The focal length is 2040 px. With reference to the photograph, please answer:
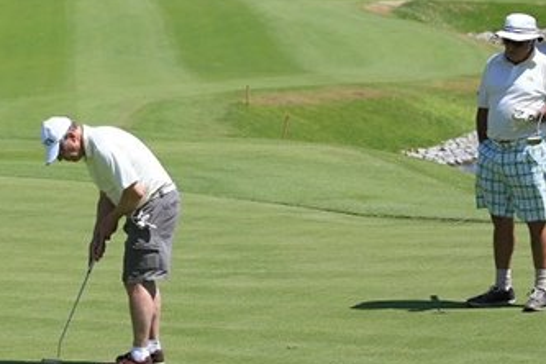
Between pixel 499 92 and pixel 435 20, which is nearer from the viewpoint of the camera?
pixel 499 92

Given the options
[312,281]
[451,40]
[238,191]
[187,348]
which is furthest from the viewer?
[451,40]

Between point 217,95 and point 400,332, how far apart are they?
26178 millimetres

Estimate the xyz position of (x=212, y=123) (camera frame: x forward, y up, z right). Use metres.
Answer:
(38.92, 1.11, -1.16)

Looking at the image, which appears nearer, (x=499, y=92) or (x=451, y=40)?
(x=499, y=92)

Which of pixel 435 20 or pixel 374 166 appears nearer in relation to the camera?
pixel 374 166

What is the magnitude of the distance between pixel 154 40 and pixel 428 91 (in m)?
8.32

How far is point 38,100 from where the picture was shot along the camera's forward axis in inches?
1582

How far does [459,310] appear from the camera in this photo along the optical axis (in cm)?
1651

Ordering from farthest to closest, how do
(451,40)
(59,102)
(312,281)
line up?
(451,40) > (59,102) > (312,281)

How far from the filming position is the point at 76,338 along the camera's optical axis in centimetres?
1587

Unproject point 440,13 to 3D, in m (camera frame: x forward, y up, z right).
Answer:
(58.54, 4.81, 4.77)

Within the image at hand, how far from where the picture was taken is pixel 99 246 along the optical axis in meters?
14.3

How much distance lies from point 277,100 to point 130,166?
2778 centimetres

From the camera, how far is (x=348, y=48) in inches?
1990

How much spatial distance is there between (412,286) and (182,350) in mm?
3204

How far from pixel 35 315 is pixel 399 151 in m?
24.6

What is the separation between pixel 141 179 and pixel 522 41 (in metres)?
3.53

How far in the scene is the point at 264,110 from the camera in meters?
40.8

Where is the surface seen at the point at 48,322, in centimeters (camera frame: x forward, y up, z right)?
(1661, -115, -183)

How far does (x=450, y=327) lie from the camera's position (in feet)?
52.0

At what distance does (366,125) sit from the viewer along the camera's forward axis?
41873 mm

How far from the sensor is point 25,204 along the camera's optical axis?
24.4 meters
